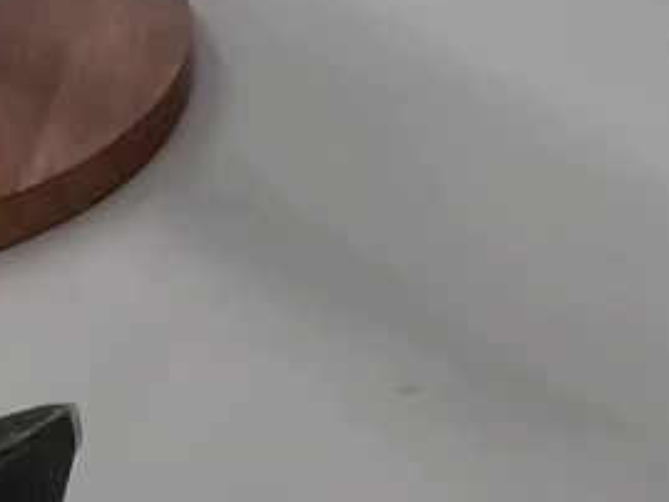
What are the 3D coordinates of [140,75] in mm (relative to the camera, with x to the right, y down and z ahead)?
(-40, -36, 205)

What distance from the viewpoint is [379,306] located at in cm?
18.2

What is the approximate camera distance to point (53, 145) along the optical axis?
18.6 centimetres

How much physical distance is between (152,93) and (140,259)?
0.038 meters

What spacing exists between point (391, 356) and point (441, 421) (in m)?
0.016

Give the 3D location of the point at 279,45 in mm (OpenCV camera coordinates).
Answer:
(-13, -49, 241)

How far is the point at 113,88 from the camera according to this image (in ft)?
0.660

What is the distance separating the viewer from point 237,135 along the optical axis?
0.702ft

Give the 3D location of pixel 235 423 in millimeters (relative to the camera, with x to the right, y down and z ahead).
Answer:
(-16, 28, 158)

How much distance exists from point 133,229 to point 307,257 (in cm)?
3.4

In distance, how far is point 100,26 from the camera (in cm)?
21.7

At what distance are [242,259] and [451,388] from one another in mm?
47

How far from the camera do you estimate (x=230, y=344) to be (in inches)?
6.71

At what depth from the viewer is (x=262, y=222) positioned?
19.5 cm

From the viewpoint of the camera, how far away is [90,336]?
0.552 feet

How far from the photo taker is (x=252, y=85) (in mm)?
228
